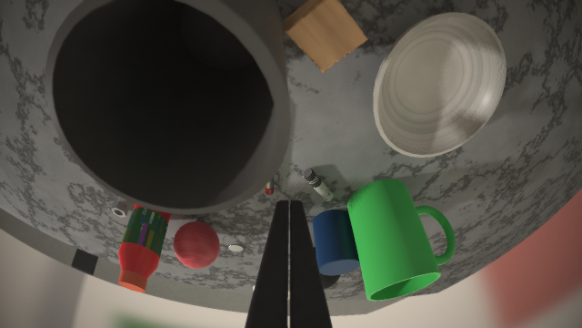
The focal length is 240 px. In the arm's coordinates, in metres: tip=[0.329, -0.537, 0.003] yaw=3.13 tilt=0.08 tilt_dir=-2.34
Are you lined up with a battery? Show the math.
Battery: at (317, 184)
Going straight down, the gripper lands at: (285, 133)
Gap right in the picture ~ 0.030 m
Gap up in the picture ~ -0.053 m
Picture right, in the arm's axes = (cos(yaw), sin(yaw)) = (cos(3.13), sin(3.13)) = (-1.000, 0.012)
Picture up, in the arm's axes = (-sin(yaw), cos(yaw)) = (-0.012, -1.000)
Move = gap right * picture right + gap up * picture up = 0.030 * (-1.000, 0.012) + (-0.053) * (-0.012, -1.000) = (-0.029, 0.053) m
Goal = tip + move = (0.329, -0.537) + (-0.029, 0.053) = (0.300, -0.484) m
Length of the move = sqrt((-0.029)**2 + 0.053**2) = 0.060 m
Lined up (within 0.02 m)? 0.060 >= 0.02, so no
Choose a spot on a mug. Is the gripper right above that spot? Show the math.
Mug: at (172, 98)
Going straight down, the gripper lands at: (285, 133)
Gap right in the picture ~ -0.056 m
Gap up in the picture ~ 0.065 m
Picture right, in the arm's axes = (cos(yaw), sin(yaw)) = (cos(3.13), sin(3.13)) = (-1.000, 0.012)
Picture up, in the arm's axes = (-sin(yaw), cos(yaw)) = (-0.012, -1.000)
Move = gap right * picture right + gap up * picture up = -0.056 * (-1.000, 0.012) + 0.065 * (-0.012, -1.000) = (0.055, -0.066) m
Goal = tip + move = (0.329, -0.537) + (0.055, -0.066) = (0.384, -0.603) m
Length of the move = sqrt(0.055**2 + (-0.066)**2) = 0.086 m
Lined up (within 0.02 m)? 0.086 >= 0.02, so no
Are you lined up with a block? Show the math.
Block: at (324, 32)
Going straight down, the gripper lands at: (285, 133)
Gap right in the picture ~ 0.019 m
Gap up in the picture ~ 0.087 m
Picture right, in the arm's axes = (cos(yaw), sin(yaw)) = (cos(3.13), sin(3.13)) = (-1.000, 0.012)
Picture up, in the arm's axes = (-sin(yaw), cos(yaw)) = (-0.012, -1.000)
Move = gap right * picture right + gap up * picture up = 0.019 * (-1.000, 0.012) + 0.087 * (-0.012, -1.000) = (-0.020, -0.087) m
Goal = tip + move = (0.329, -0.537) + (-0.020, -0.087) = (0.309, -0.624) m
Length of the move = sqrt((-0.020)**2 + (-0.087)**2) = 0.089 m
Lined up (within 0.02 m)? 0.089 >= 0.02, so no
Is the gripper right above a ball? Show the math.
Ball: at (196, 244)
Going straight down, the gripper lands at: (285, 133)
Gap right in the picture ~ -0.097 m
Gap up in the picture ~ -0.112 m
Picture right, in the arm's axes = (cos(yaw), sin(yaw)) = (cos(3.13), sin(3.13)) = (-1.000, 0.012)
Picture up, in the arm's axes = (-sin(yaw), cos(yaw)) = (-0.012, -1.000)
Move = gap right * picture right + gap up * picture up = -0.097 * (-1.000, 0.012) + (-0.112) * (-0.012, -1.000) = (0.098, 0.111) m
Goal = tip + move = (0.329, -0.537) + (0.098, 0.111) = (0.427, -0.426) m
Length of the move = sqrt(0.098**2 + 0.111**2) = 0.148 m
Lined up (within 0.02 m)? 0.148 >= 0.02, so no
